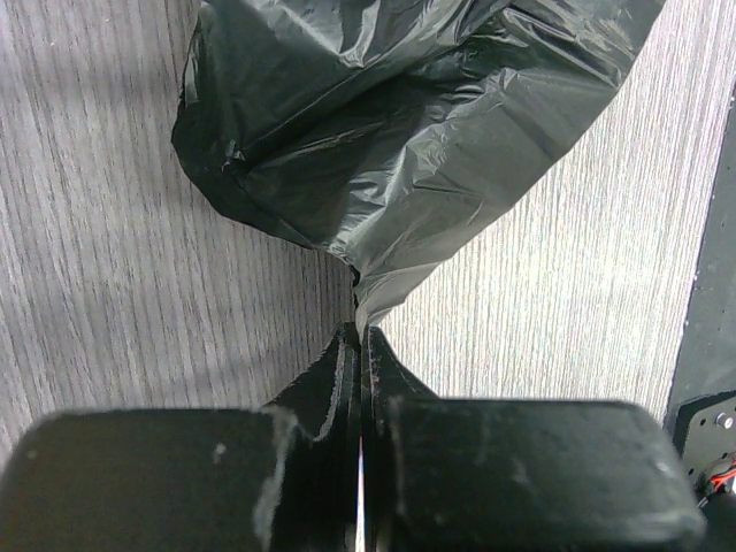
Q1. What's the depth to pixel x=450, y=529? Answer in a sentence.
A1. From the lens, pixel x=450, y=529 is about 2.9 cm away.

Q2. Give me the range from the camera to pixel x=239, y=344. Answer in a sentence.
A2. From the lens, pixel x=239, y=344 is about 15.6 cm away.

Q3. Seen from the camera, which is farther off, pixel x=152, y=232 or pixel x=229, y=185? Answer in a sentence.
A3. Looking at pixel x=152, y=232 and pixel x=229, y=185, the one further back is pixel x=152, y=232.

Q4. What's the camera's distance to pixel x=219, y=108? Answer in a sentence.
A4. The range from the camera to pixel x=219, y=108 is 10.0 cm.

